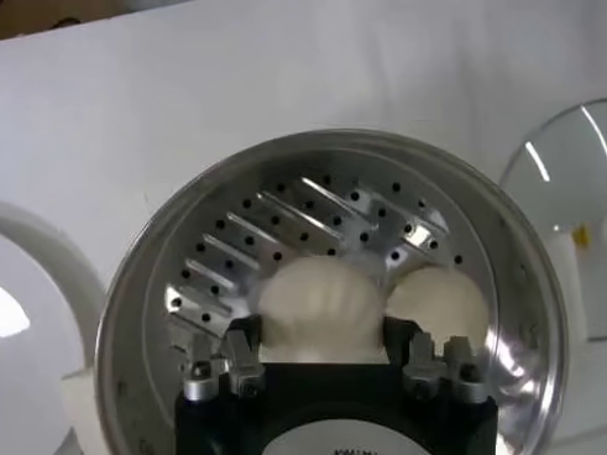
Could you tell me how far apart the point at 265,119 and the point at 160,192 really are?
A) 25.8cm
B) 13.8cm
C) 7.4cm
B
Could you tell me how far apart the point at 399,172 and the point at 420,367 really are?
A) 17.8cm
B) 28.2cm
A
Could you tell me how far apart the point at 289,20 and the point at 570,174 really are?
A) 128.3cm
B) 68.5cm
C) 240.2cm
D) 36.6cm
D
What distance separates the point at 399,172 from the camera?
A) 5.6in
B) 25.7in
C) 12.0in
C
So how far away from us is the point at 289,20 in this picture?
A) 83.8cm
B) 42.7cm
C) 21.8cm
B
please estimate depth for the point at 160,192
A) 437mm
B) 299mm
A
